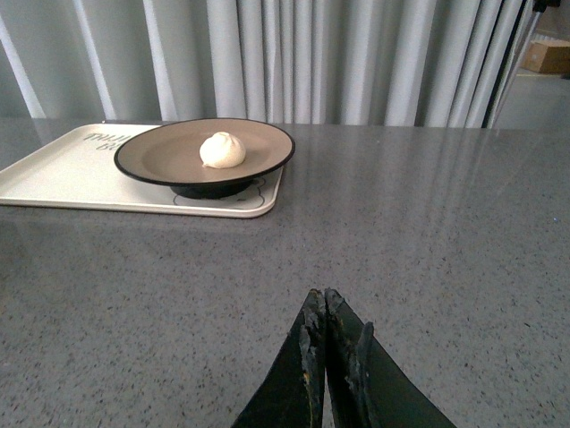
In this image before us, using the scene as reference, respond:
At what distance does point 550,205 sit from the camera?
429 millimetres

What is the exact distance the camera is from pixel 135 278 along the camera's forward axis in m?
0.319

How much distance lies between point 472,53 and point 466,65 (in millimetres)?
22

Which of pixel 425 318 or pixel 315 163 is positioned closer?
pixel 425 318

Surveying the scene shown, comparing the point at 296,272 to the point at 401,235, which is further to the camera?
the point at 401,235

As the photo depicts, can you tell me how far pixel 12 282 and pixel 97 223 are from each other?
10.2 cm

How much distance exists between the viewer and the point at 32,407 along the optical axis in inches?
8.63

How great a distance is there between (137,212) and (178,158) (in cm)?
10.4

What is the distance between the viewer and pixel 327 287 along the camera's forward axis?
30.9 centimetres

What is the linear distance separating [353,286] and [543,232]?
0.766ft

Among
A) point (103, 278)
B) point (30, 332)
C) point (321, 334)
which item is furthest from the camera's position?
point (103, 278)

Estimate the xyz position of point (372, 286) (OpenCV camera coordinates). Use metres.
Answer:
(0.077, 0.064, 0.311)

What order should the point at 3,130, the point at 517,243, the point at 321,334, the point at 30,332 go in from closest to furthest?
the point at 321,334, the point at 30,332, the point at 517,243, the point at 3,130

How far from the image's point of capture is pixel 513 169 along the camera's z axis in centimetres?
51.8

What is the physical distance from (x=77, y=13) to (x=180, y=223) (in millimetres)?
488

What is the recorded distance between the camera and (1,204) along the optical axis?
0.432 metres

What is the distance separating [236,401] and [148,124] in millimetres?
584

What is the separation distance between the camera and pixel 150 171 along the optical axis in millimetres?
424

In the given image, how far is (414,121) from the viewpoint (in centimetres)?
71.5

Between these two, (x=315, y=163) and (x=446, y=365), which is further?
(x=315, y=163)

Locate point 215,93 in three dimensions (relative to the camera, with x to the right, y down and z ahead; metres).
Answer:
(-0.132, -0.227, 0.674)

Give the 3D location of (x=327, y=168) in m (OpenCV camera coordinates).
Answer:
(0.062, -0.066, 0.524)

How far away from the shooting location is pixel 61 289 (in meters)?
0.308
